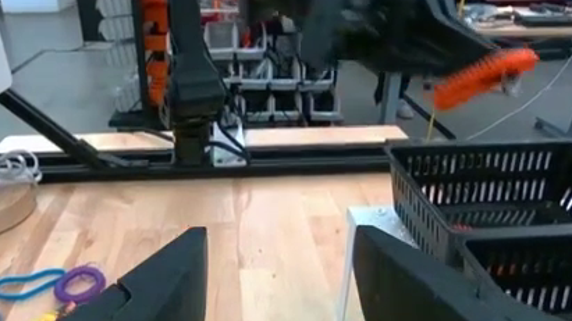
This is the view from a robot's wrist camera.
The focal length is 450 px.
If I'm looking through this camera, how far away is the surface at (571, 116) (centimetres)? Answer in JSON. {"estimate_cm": 321.1}
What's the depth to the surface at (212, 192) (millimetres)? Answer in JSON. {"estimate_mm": 647}
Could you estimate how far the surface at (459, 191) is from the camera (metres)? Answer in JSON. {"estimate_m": 0.367}
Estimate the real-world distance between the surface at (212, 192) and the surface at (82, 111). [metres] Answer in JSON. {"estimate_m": 2.581}
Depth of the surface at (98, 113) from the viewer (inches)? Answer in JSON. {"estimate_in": 112.3}
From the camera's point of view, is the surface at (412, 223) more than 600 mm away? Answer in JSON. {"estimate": false}
